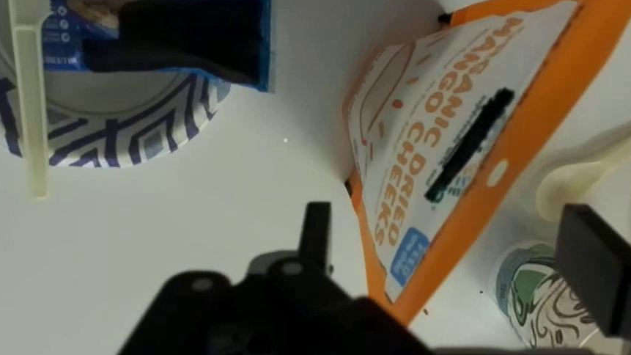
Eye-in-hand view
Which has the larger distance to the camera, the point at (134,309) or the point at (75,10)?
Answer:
point at (134,309)
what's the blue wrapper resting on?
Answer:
It's on a white paper plate or bowl with a blue geometric pattern on its rim.
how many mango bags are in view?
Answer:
There is one mango bag.
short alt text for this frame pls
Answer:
Gripper above a white table with snacks and tableware
